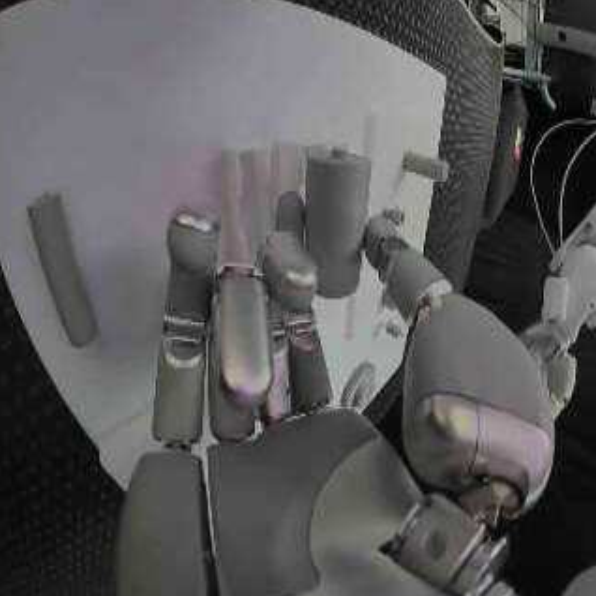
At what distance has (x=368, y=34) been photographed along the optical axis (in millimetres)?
135

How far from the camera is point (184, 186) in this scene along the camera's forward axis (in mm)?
108

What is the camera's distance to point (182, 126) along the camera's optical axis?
0.318ft

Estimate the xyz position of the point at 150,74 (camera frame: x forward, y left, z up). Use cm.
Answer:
(7.9, 6.5, 7.2)

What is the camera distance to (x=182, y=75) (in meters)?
0.087

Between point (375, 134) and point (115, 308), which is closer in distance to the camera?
point (115, 308)

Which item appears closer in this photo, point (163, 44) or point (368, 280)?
point (163, 44)

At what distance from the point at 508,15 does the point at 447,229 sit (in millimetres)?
2433

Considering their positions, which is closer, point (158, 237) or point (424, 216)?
point (158, 237)

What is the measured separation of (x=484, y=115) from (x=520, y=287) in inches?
61.79

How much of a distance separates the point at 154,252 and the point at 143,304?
2.3 centimetres

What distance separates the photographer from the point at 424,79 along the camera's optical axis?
0.192m

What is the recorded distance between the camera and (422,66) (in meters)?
0.184

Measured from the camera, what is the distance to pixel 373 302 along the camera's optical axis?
0.270 m

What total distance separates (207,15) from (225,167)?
0.198ft

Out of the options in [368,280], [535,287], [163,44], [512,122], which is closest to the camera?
[163,44]

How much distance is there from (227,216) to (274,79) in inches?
2.51

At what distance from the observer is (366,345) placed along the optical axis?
0.967 feet

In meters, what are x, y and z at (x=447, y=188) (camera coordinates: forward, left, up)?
(0.324, -0.226, 0.132)

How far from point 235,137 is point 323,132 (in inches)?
2.37

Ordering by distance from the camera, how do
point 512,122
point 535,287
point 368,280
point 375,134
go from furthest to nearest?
point 535,287 → point 512,122 → point 368,280 → point 375,134

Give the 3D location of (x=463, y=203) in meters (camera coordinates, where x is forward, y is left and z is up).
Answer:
(0.415, -0.329, 0.148)

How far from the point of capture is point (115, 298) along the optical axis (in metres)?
0.105
